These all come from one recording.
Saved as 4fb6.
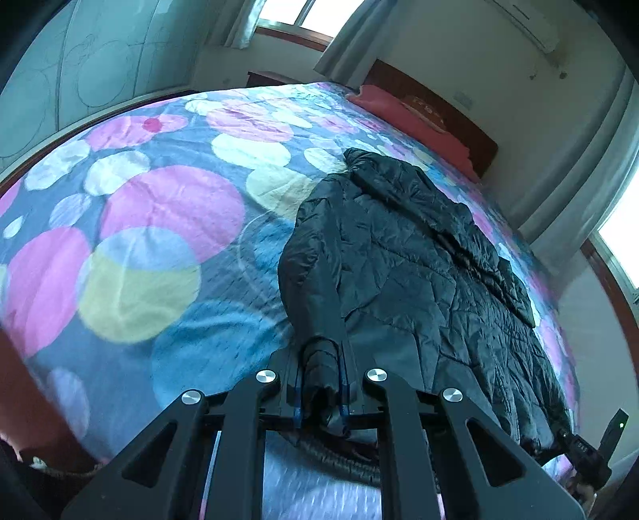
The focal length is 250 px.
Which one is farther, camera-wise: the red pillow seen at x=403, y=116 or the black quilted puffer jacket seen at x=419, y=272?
That would be the red pillow.

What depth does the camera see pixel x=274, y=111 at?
About 18.7 inches from the camera.

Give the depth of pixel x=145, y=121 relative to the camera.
Estimated at 10.3 inches.

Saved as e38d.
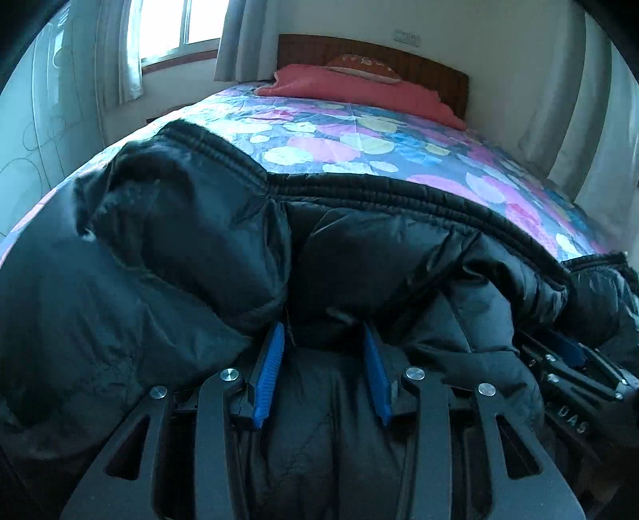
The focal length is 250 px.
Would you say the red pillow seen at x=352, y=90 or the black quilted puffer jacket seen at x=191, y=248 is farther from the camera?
That would be the red pillow.

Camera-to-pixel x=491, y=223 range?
4.6 inches.

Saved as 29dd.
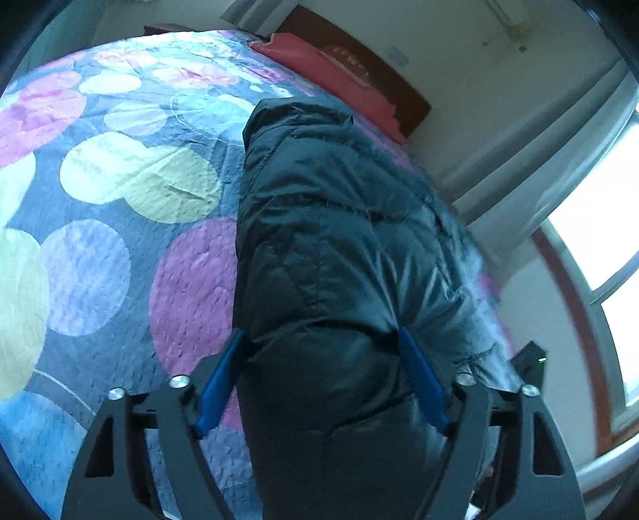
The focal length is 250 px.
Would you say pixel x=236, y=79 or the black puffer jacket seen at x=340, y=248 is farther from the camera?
Pixel x=236, y=79 lies farther out.

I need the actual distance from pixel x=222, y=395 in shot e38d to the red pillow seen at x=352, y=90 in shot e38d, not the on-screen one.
Around 44.4 inches, point to point.

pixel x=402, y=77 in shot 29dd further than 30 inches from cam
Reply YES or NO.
YES

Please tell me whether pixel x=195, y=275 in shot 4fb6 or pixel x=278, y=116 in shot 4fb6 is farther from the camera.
Pixel x=278, y=116 in shot 4fb6, it's more distant.

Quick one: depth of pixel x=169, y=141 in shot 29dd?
Somewhere near 7.3 inches.

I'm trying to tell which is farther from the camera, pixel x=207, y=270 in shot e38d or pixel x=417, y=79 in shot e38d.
pixel x=417, y=79 in shot e38d

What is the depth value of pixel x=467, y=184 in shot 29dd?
Looks like 33.4 inches.

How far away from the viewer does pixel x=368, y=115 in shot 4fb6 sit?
Its depth is about 42.1 inches.

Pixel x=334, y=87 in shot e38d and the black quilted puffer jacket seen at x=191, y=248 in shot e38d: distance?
Estimated: 42.5 inches.

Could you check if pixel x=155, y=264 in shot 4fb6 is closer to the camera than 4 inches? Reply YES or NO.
NO

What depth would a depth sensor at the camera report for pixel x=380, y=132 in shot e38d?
It's roughly 18.4 inches from the lens.

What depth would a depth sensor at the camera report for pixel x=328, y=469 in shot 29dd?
Looks like 3.0 inches.

